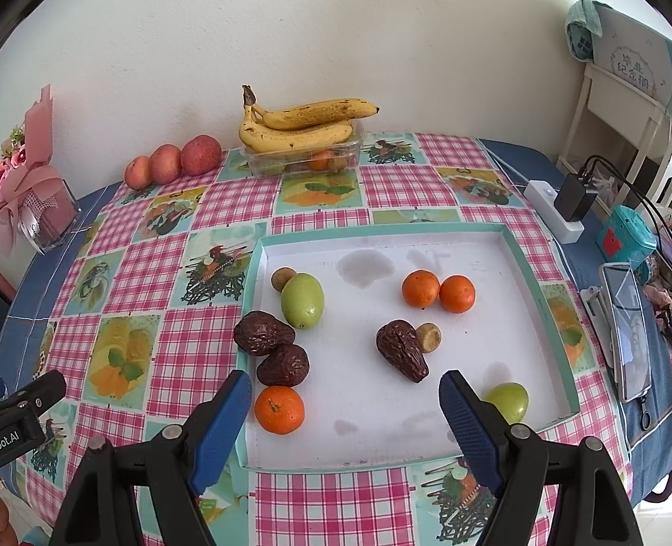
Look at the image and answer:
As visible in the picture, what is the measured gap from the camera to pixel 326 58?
0.395m

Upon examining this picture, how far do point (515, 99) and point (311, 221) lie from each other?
50.6 cm

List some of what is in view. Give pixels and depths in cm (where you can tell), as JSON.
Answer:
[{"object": "phone", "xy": [629, 327]}, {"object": "power strip", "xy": [549, 208], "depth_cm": 32.6}, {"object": "green fruit", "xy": [301, 300], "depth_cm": 23.7}]

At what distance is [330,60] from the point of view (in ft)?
1.306

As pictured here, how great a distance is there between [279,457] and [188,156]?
478mm

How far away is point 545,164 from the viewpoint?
45.2 cm

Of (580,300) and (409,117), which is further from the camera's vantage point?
(409,117)

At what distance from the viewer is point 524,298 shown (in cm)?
25.7

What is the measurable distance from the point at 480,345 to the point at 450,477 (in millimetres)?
122

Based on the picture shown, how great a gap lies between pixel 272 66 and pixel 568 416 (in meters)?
0.632

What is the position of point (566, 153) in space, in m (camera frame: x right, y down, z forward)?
(0.535, -0.300, 0.462)

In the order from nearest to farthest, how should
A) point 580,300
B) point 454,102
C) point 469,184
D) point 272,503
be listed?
1. point 272,503
2. point 580,300
3. point 469,184
4. point 454,102

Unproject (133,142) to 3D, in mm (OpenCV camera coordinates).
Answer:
(-444, -300, 462)

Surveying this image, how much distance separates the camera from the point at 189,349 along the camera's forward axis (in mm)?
253

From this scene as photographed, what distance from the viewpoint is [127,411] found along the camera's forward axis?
20.9cm

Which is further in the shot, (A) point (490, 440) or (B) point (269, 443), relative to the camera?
(B) point (269, 443)

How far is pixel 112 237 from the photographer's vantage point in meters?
0.377

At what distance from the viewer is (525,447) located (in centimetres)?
5.5
